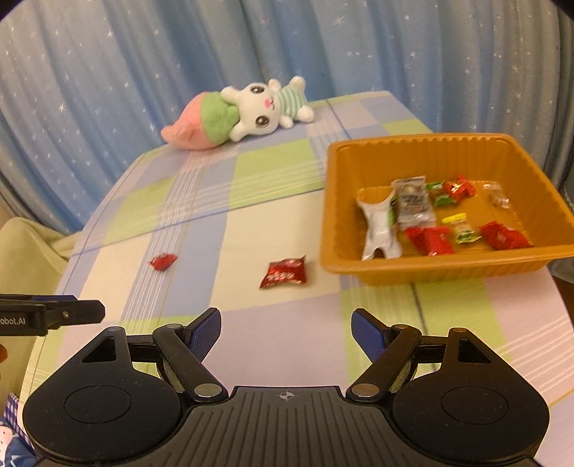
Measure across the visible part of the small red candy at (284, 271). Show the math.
Physical span ~ 4.2 cm
Edge pixels: (266, 274), (305, 269)
Span in pixels = sqrt((305 - 266)**2 + (274 - 269)**2) = 39 px
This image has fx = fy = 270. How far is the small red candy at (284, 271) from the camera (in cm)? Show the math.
Depth = focal length * physical span / span in pixels = 270 * 4.2 / 39 = 29.1 cm
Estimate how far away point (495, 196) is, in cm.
25.9
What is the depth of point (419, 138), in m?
0.294
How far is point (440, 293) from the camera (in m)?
0.224
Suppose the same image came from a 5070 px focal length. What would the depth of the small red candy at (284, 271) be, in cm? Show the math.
Depth = focal length * physical span / span in pixels = 5070 * 4.2 / 39 = 546.0 cm
